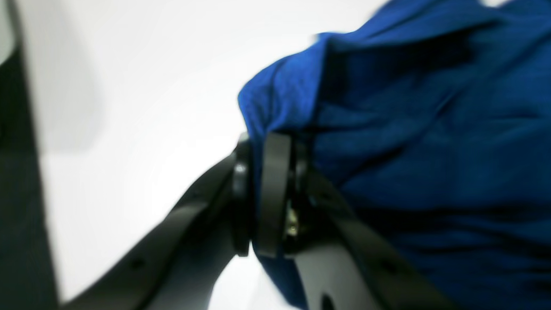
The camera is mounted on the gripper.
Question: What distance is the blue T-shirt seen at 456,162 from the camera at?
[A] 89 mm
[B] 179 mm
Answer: B

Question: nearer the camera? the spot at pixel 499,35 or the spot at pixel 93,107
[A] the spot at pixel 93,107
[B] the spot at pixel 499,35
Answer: B

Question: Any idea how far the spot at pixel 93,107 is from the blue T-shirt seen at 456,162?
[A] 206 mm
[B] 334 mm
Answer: B

